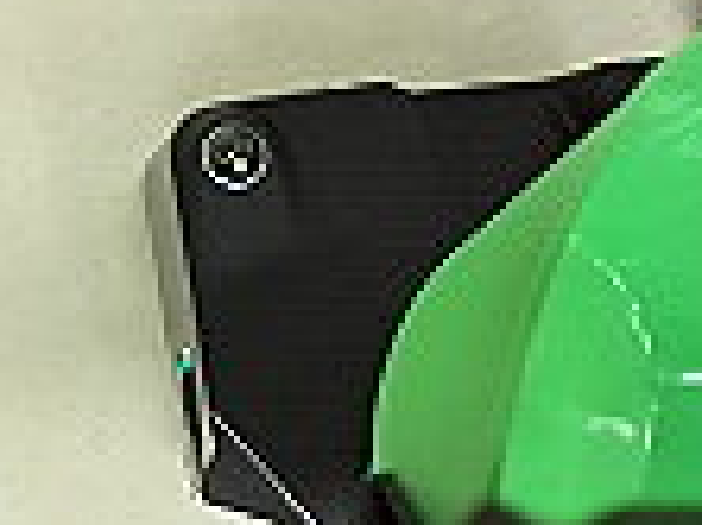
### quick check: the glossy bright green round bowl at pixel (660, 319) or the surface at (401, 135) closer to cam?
glossy bright green round bowl at pixel (660, 319)

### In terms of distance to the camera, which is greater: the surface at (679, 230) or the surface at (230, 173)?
surface at (230, 173)

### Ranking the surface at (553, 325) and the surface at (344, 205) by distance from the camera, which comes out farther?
surface at (344, 205)

